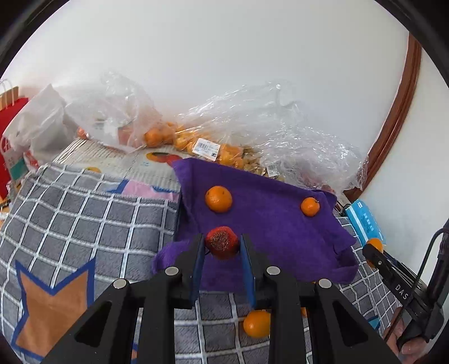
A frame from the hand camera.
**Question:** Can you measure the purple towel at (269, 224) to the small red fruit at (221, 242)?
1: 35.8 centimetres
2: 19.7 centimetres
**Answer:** 2

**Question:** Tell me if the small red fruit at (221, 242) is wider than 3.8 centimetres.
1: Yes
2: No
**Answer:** 2

